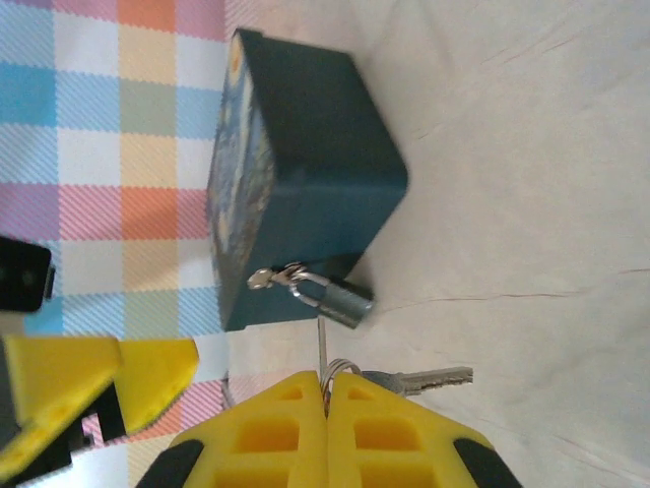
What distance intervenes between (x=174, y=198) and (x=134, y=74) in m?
0.209

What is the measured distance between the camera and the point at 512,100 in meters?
0.149

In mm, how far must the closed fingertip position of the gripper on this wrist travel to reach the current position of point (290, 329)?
294

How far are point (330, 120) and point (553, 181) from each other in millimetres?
113

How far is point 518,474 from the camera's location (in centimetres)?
15.0

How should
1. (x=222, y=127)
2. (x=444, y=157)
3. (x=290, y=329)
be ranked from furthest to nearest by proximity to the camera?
(x=290, y=329), (x=222, y=127), (x=444, y=157)

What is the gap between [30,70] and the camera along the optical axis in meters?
0.591

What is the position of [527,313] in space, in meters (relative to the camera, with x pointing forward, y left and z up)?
(0.145, -0.076, -0.025)

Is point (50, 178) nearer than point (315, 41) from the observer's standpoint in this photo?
No

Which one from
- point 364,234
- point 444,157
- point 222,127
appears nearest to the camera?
point 444,157

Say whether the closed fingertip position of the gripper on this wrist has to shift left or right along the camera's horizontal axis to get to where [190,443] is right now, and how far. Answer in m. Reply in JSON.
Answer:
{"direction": "left", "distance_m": 0.022}

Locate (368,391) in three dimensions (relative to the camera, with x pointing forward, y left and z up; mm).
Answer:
(80, -10, -29)

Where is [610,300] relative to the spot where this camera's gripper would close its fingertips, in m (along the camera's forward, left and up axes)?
(0.026, -0.086, 0.019)

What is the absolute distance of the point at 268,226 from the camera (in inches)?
7.81

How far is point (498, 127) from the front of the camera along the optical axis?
0.511 ft

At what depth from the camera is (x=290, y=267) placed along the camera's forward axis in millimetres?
239

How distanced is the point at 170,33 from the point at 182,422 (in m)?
0.679

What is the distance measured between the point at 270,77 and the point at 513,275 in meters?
0.154

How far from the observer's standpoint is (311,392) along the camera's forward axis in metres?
0.080

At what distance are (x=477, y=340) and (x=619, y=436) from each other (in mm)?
57

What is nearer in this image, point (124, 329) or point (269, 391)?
point (269, 391)

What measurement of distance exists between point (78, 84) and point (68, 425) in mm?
579

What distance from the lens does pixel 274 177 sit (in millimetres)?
176

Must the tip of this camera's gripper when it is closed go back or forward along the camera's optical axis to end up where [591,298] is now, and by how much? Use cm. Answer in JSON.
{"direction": "forward", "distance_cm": 3.1}

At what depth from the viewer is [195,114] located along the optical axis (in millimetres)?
691

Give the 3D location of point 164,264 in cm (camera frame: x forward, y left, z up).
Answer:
(68.5, 26.9, -3.3)
